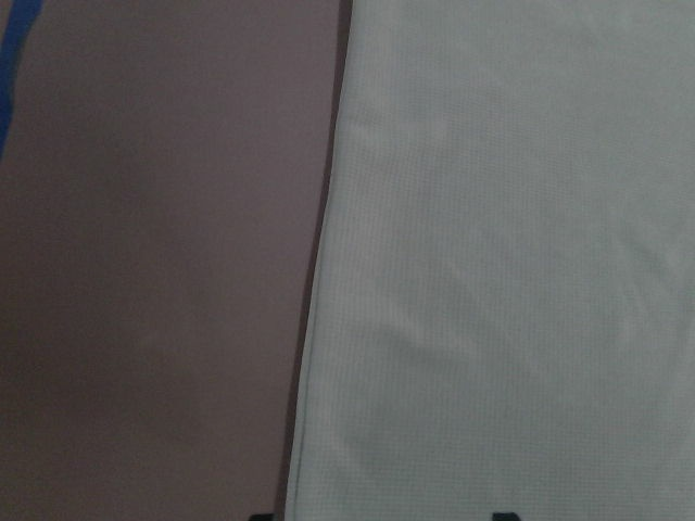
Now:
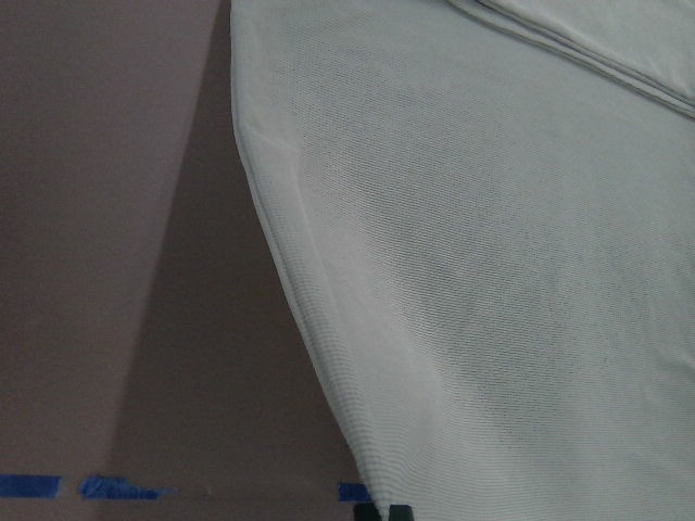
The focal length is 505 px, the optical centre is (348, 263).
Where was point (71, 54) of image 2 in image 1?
[163, 65]
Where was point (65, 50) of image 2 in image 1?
[156, 61]
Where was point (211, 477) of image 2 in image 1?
out of view
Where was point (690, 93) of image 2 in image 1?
out of view
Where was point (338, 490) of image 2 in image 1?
out of view
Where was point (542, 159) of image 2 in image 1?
out of view
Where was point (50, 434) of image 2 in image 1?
out of view
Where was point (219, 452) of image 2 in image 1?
out of view
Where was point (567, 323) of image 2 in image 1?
out of view
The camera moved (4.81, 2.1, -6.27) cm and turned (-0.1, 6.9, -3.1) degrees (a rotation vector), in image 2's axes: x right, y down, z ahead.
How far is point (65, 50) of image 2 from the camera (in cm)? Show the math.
In image 1: (156, 61)
Lens distortion: small
Corrected for the turn = (156, 61) rotated by (0.1, -6.9, 3.1) degrees = (95, 37)
Parallax in x = 95 − 65 = 30 px
Pixels from centre = 95 − 348 = -253 px
Depth = (focal length × move right − pixels from centre × move ahead) ÷ parallax = (505 × 4.81 − (-253) × (-6.27)) ÷ 30 = (2429.05 − 1586.31) ÷ 30 = 842.74 ÷ 30 = 28.1 cm
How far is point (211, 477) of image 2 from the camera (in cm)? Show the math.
In image 1: out of view, so can't triangulate
Depth by eye ≈ 26.6 cm
